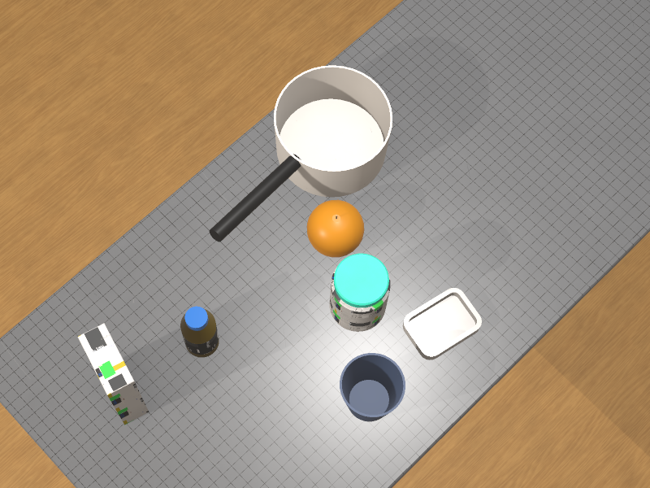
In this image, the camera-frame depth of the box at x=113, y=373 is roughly 1.5 m.
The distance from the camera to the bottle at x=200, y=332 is 1.6 m.
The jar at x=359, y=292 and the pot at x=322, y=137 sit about 0.3 m from each other.
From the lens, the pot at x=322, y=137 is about 1.8 m away.
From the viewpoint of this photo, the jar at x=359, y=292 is 1.6 m away.
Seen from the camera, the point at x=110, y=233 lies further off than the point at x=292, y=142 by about 0.7 m.
